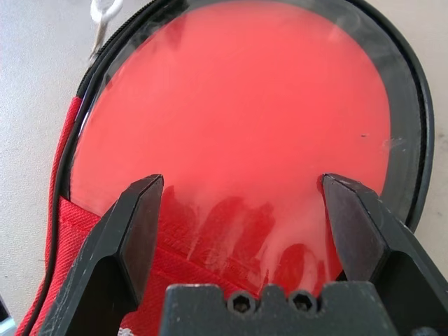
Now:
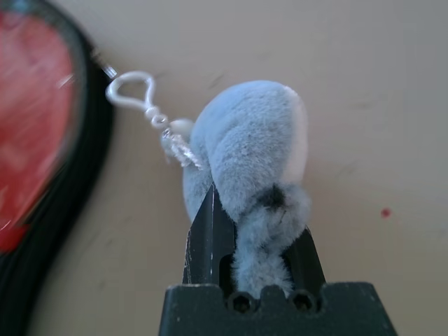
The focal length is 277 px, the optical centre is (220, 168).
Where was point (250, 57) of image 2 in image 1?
out of view
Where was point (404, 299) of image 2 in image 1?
out of view
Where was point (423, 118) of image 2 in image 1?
out of view
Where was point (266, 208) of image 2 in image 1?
out of view
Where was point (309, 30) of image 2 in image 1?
out of view
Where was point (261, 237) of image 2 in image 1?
out of view
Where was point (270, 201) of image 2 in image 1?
moved
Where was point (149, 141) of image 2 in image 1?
out of view
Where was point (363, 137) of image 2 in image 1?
out of view
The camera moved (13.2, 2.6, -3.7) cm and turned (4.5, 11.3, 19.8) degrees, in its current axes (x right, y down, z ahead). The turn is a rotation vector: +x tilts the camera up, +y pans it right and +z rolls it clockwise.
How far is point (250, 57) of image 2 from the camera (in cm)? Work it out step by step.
In image 1: out of view, so can't triangulate
Depth by eye ≈ 17.1 cm
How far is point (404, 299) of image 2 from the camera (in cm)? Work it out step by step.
In image 1: out of view, so can't triangulate
Depth by eye ≈ 12.8 cm
